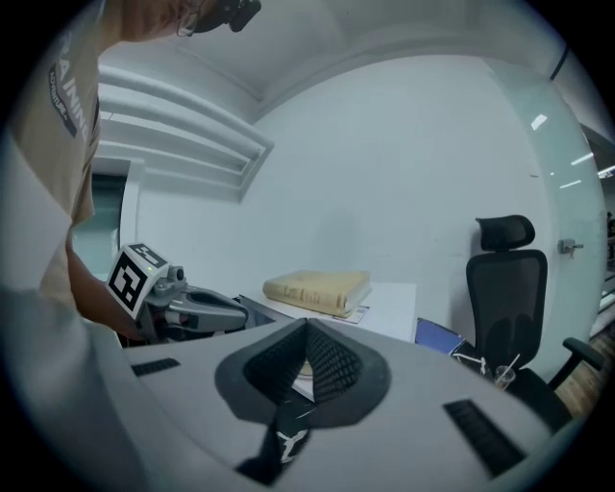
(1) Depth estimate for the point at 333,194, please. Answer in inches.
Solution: 34.1 inches.
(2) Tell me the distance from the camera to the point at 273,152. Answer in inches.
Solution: 44.9 inches.
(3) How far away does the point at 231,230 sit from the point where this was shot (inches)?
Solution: 51.9 inches.
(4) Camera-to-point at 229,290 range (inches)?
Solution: 49.4 inches.
